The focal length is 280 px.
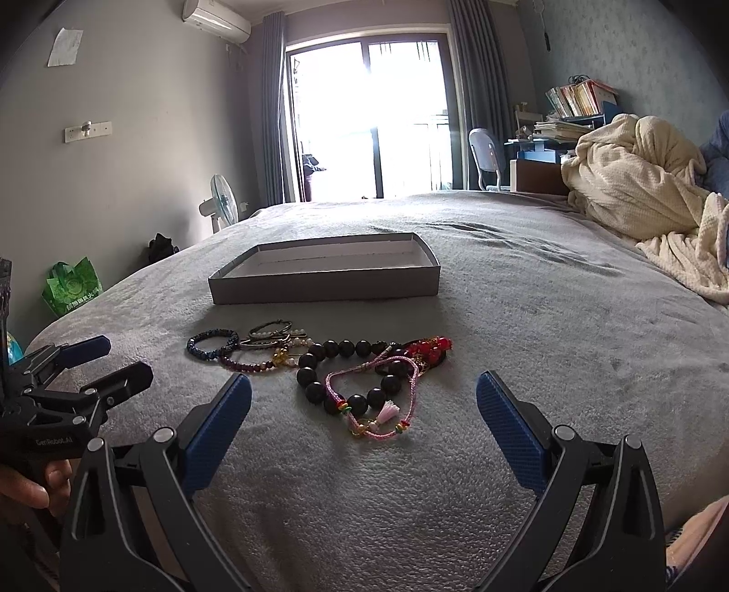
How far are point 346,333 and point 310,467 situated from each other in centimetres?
15.2

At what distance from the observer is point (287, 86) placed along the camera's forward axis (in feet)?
7.298

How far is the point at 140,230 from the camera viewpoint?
128.7 centimetres

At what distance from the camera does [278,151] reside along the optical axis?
2.375 meters

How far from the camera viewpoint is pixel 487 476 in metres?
0.113

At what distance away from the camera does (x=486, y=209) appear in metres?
0.891

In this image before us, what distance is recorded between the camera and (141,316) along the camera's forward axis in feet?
1.055

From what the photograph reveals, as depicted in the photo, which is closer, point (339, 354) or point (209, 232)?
point (339, 354)

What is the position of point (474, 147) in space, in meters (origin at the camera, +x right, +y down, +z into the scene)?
(0.697, -0.926, 1.440)

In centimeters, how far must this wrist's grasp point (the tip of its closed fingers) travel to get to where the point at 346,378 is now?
8.5

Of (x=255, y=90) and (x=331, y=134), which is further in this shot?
(x=331, y=134)

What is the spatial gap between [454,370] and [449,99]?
2841 mm

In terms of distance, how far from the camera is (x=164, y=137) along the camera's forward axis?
4.336ft

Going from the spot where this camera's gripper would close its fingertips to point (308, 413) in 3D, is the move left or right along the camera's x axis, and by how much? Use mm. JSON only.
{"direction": "left", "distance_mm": 35}

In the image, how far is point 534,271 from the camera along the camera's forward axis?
38.1cm

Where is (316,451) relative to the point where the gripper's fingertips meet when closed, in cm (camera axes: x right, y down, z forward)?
(-2.6, 5.0, 1.1)

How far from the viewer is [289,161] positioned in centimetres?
253.1

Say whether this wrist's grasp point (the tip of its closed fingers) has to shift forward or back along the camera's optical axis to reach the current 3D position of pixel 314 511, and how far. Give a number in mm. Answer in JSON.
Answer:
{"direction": "back", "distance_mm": 22}

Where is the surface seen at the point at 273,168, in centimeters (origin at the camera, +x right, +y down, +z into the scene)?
(-85.8, -128.2, 245.2)

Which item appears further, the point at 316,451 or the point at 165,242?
the point at 165,242

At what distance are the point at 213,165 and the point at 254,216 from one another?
1285mm

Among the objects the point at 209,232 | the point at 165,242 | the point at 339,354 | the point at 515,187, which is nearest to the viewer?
the point at 339,354

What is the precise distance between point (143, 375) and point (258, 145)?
9.518 feet

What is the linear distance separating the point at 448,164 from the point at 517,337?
2.737 m

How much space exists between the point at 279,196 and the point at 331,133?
0.993 meters

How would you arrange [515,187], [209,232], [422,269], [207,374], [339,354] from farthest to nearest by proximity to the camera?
[209,232], [515,187], [422,269], [339,354], [207,374]

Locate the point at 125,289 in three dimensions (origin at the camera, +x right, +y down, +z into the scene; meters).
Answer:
(-0.483, -0.019, 0.423)
